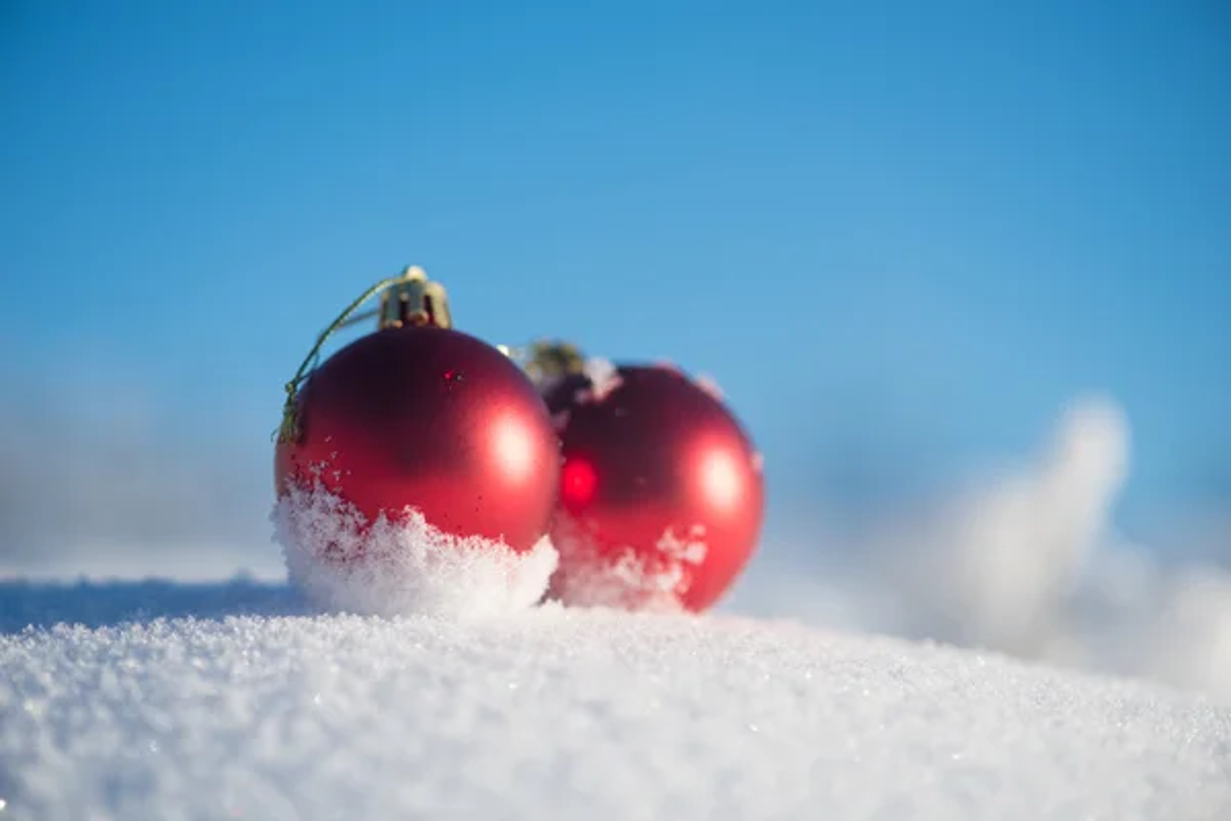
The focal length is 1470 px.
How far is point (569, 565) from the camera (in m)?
0.345
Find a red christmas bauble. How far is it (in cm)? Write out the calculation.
Pixel: (429, 436)
Edges: (298, 397), (559, 473)
Size in pixels = √((559 - 298)² + (473 - 397)²) = 272 px
Real size ≈ 5.6 cm
Distance = focal length × real size / size in pixels = 1470 × 5.6 / 272 = 30.3 cm
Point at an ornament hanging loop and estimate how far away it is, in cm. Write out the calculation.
Pixel: (390, 315)
Edges: (275, 432), (435, 282)
Size in pixels = √((435 - 275)² + (432 - 282)²) = 219 px
Real size ≈ 5.0 cm
Distance = focal length × real size / size in pixels = 1470 × 5.0 / 219 = 33.6 cm
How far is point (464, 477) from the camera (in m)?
0.301
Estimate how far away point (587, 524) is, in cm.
34.2
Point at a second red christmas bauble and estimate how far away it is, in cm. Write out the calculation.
Pixel: (651, 489)
Edges: (626, 366), (671, 602)
Size in pixels = √((671 - 626)² + (602 - 366)²) = 240 px
Real size ≈ 5.6 cm
Distance = focal length × real size / size in pixels = 1470 × 5.6 / 240 = 34.3 cm
